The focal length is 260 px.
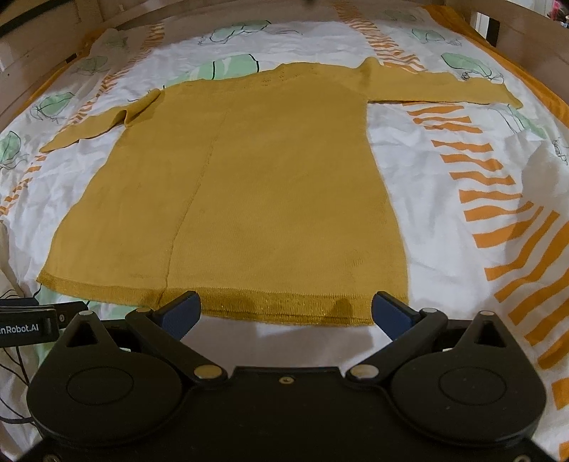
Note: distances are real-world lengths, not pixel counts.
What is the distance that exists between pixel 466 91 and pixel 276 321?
0.491m

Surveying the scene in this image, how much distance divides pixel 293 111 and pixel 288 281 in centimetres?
24.2

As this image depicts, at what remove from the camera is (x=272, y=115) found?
32.5 cm

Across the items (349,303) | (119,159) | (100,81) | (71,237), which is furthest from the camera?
(100,81)

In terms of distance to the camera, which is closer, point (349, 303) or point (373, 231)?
point (349, 303)

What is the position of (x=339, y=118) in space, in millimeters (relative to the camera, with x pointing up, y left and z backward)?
(143, -65, -304)

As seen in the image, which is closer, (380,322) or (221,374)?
(221,374)

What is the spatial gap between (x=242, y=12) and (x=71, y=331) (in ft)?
3.959

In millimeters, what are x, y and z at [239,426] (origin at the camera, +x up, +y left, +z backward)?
(-37, 9, -41)

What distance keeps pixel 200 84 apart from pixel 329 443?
0.565m

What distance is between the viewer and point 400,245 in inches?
7.57

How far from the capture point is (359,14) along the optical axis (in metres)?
0.706

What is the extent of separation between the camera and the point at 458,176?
239 millimetres

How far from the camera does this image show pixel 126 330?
0.076 meters

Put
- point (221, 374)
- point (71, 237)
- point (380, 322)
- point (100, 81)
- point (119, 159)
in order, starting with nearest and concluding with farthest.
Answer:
1. point (221, 374)
2. point (380, 322)
3. point (71, 237)
4. point (119, 159)
5. point (100, 81)

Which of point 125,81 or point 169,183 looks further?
point 125,81

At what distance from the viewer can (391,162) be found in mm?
257

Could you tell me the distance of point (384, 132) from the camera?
0.289 meters

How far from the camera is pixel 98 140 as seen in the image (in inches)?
14.91

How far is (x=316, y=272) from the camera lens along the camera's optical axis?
7.34 inches

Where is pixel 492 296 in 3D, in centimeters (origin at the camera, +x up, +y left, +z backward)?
(-5.1, -16.5, -16.3)

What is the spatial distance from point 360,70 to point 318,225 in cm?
35.7

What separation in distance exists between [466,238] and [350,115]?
205 millimetres
